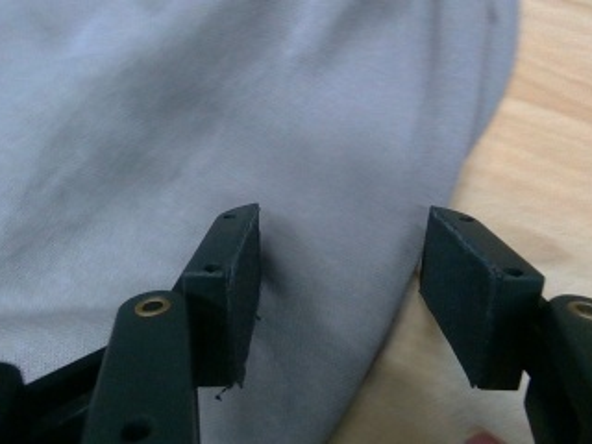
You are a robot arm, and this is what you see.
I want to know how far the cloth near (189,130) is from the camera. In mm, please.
117mm.
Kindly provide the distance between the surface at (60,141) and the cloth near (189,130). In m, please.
0.036m.
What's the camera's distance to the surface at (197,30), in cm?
13.2cm.
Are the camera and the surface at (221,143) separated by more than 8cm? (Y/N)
Y.
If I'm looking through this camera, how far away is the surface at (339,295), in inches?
3.6in.
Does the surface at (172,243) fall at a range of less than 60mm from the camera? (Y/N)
N.
